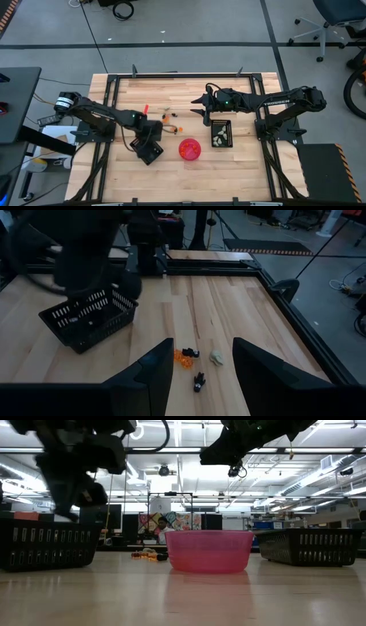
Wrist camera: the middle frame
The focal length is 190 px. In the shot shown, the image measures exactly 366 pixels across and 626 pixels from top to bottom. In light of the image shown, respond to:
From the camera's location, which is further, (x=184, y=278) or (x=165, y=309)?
(x=184, y=278)

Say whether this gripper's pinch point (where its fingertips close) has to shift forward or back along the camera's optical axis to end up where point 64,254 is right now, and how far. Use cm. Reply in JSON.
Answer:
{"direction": "forward", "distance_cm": 11.9}

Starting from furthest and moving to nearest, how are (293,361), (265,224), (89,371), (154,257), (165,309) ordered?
(265,224)
(154,257)
(165,309)
(293,361)
(89,371)

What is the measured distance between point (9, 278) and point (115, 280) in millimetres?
413

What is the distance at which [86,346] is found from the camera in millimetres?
351

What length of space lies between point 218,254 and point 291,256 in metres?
2.70

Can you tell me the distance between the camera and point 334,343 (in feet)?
5.32

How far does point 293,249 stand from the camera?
116.63 inches

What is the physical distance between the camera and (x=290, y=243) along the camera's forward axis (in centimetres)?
314.6

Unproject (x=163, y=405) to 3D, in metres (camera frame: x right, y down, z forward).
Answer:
(-0.009, 0.040, 0.082)

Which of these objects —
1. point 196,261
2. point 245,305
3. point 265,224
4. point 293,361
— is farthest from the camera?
point 265,224

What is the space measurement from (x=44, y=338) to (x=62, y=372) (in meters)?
0.10

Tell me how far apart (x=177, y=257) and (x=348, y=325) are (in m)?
2.00

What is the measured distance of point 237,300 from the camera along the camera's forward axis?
1.731ft

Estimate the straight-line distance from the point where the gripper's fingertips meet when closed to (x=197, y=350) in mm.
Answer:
287

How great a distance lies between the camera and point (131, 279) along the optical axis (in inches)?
12.41

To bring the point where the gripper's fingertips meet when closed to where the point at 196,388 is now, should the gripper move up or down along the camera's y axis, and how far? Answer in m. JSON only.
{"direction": "down", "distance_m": 0.109}

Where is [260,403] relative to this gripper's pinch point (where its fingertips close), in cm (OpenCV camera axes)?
(2.0, 1.7, -3.4)

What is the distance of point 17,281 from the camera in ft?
1.63

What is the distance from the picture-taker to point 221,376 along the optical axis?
35.1 cm

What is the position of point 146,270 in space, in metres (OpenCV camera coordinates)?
(-0.116, -0.130, 0.559)

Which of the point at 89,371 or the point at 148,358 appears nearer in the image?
the point at 148,358

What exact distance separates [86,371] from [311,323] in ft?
6.66

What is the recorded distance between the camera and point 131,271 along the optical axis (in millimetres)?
541

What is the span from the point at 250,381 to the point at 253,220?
456.1 centimetres

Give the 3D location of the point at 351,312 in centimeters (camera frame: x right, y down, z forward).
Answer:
(176.4, -2.5, 195.3)
